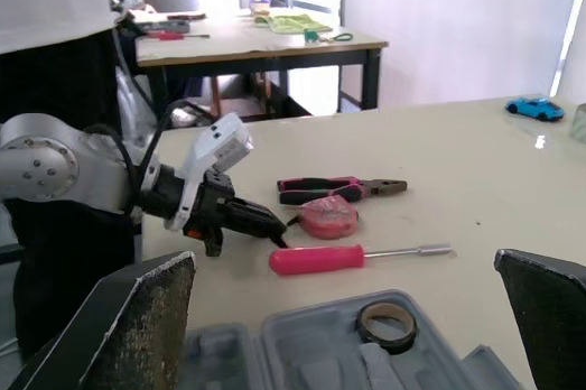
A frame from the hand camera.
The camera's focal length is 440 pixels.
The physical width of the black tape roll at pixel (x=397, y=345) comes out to 4.3cm.
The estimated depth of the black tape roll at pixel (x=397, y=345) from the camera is 30.2cm.
